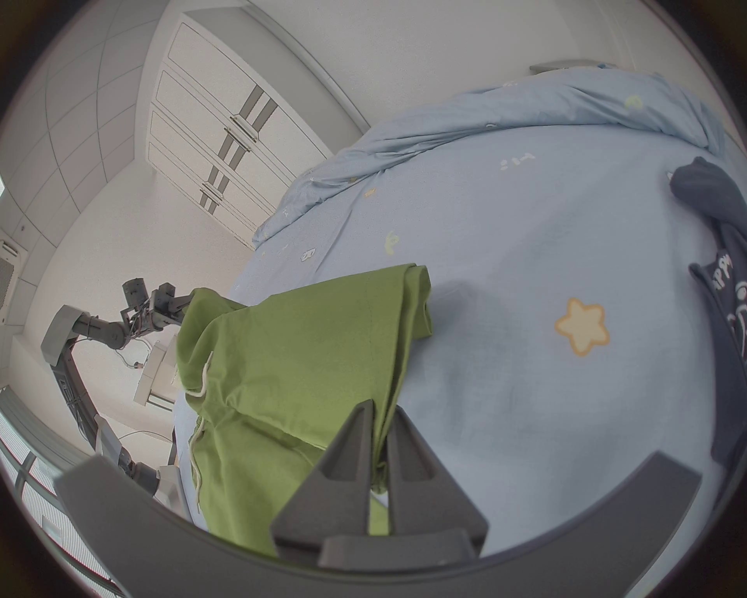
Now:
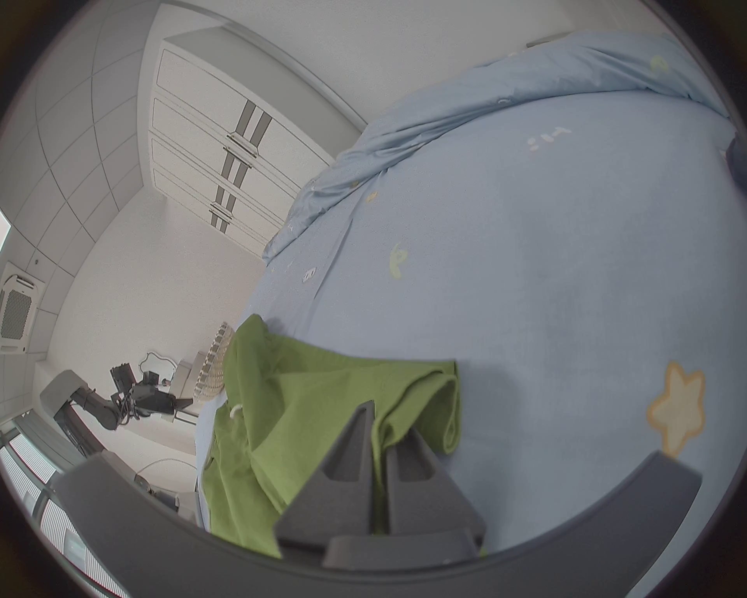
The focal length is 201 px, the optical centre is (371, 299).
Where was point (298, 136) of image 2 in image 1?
[301, 127]
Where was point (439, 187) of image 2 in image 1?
[428, 191]
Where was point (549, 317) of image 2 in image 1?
[492, 275]
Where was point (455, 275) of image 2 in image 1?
[433, 252]
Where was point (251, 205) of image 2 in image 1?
[243, 188]
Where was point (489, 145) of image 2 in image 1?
[471, 161]
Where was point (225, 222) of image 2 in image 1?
[215, 203]
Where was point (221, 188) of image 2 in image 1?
[215, 168]
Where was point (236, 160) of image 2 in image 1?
[235, 142]
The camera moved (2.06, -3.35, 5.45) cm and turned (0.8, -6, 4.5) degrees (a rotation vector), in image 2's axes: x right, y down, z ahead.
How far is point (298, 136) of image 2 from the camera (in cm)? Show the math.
Match in image 1: (301, 127)
Lens distortion: too large to triangulate
Depth by eye ≈ 83.8 cm
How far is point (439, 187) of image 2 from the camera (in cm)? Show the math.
Match in image 1: (428, 191)
Lens distortion: too large to triangulate
Depth by eye ≈ 21.1 cm
